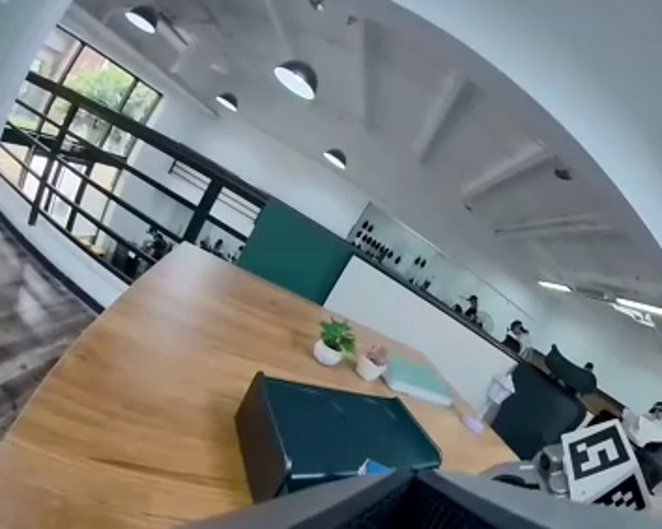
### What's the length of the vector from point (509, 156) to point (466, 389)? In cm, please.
375.2 cm

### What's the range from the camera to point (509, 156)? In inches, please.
138.7 in

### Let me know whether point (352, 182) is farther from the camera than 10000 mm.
no

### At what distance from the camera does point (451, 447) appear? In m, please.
0.480 m

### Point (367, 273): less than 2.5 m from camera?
yes

